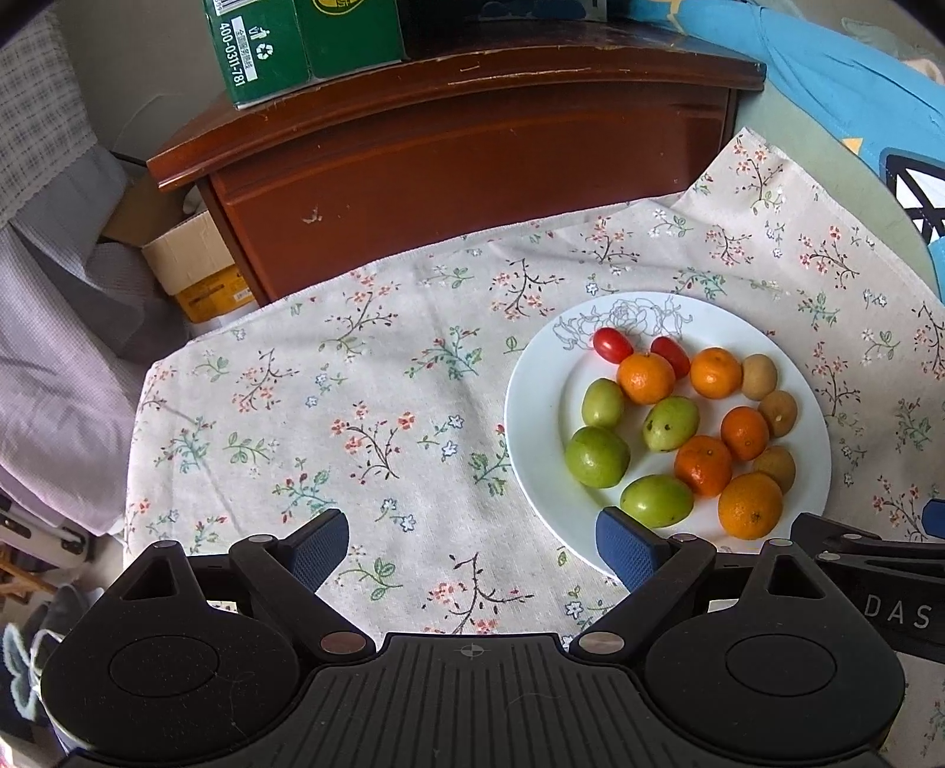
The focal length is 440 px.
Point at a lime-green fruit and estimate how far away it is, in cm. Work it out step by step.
Location: (595, 454)
Edge pixels: (568, 443), (625, 472)
Span in the image = sqrt((625 - 568)**2 + (472 - 443)**2) = 64 px
Physical span ~ 3.2 cm
Depth = focal length * physical span / span in the image = 440 * 3.2 / 64 = 22.0 cm
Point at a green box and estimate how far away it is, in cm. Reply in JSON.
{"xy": [273, 59], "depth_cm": 18.4}
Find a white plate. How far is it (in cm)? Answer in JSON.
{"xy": [553, 374], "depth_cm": 26.1}
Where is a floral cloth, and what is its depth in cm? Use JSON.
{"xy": [359, 396], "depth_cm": 28.3}
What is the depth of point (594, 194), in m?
0.344
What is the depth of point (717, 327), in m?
0.270
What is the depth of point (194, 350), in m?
0.317
